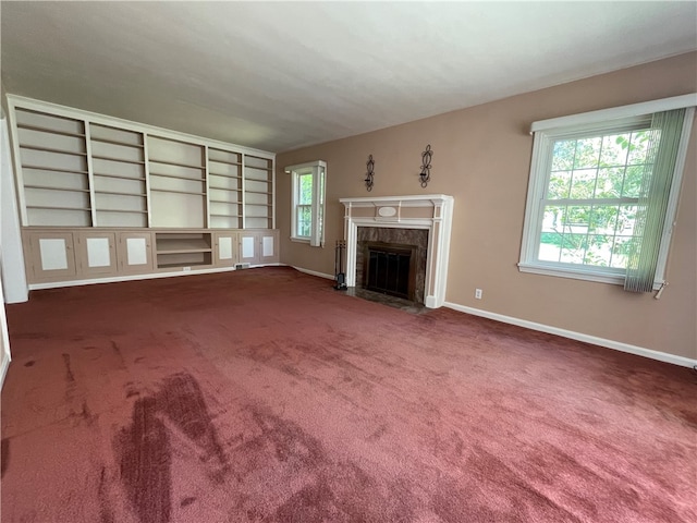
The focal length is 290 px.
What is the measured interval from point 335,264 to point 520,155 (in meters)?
3.44

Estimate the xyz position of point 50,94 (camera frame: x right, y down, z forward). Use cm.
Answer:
(-392, -220, 379)

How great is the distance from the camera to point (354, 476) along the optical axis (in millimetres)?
1332

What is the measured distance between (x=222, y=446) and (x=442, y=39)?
324 centimetres

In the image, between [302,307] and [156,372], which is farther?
[302,307]

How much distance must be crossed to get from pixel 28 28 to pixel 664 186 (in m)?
5.54

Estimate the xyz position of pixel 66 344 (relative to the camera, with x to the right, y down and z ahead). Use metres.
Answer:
(-2.47, 0.73, 2.53)

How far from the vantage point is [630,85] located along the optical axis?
8.68 feet

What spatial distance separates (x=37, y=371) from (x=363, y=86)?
152 inches

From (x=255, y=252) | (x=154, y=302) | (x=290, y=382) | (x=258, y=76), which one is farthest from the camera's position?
(x=255, y=252)

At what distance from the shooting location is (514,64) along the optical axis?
8.88 ft

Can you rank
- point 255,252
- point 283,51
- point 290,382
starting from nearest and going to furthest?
1. point 290,382
2. point 283,51
3. point 255,252

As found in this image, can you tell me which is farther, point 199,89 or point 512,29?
point 199,89

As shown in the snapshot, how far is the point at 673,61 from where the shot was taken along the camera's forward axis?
8.05 ft

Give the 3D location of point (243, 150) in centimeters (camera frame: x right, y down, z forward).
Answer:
(-229, -241, 628)

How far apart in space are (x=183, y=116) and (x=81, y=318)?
313 centimetres

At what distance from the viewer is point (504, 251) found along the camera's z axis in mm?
3504

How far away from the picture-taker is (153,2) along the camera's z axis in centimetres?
204

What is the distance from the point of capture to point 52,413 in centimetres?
167

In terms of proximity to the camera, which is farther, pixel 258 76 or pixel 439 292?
pixel 439 292

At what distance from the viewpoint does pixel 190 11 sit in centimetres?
211

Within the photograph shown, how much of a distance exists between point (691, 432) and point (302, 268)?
5788 mm

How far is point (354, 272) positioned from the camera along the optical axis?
16.8 ft
